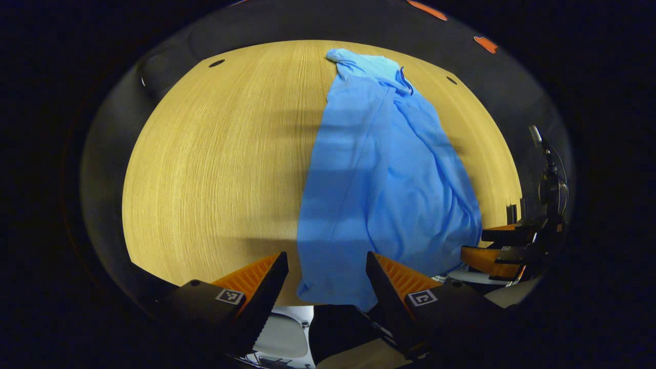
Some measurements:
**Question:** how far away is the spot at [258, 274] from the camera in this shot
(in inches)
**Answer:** 4 in

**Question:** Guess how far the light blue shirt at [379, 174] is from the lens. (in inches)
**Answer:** 8 in

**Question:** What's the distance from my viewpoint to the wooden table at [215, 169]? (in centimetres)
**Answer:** 19 cm

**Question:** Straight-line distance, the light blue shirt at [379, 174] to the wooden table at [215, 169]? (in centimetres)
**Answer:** 22 cm

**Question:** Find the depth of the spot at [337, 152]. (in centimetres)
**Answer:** 21 cm

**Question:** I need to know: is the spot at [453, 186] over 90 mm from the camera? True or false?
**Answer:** True

